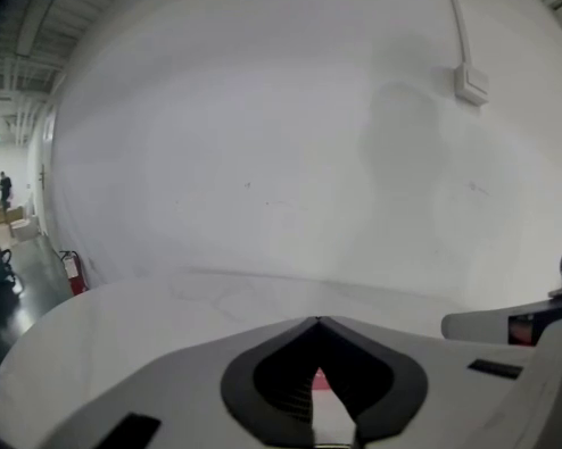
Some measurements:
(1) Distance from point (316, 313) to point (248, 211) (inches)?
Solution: Estimated: 10.7 inches.
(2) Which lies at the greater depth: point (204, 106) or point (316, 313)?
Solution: It's point (204, 106).
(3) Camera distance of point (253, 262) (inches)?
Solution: I'd estimate 17.1 inches.
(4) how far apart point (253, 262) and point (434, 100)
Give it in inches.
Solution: I get 23.3 inches.
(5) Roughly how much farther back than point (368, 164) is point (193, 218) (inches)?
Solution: Looks like 4.8 inches.
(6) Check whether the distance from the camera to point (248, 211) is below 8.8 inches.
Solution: No.
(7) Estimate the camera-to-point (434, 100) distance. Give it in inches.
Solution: Approximately 9.8 inches.
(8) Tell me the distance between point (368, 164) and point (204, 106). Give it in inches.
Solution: Estimated: 16.8 inches.
